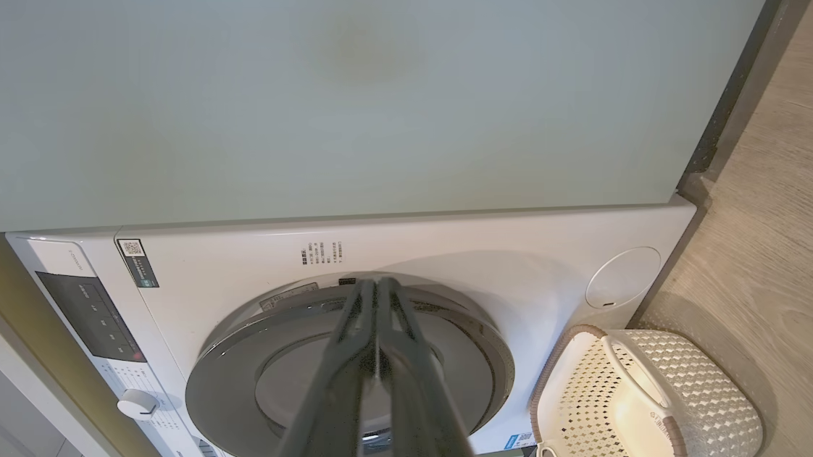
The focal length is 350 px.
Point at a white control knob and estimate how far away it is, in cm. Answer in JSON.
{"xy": [138, 404], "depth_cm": 50.0}
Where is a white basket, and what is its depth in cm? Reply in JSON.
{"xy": [647, 424], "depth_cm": 54.6}
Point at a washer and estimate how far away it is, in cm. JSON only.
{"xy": [199, 304], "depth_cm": 41.4}
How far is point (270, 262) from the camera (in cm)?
39.3
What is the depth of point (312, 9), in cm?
27.0
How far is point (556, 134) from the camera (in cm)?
35.3
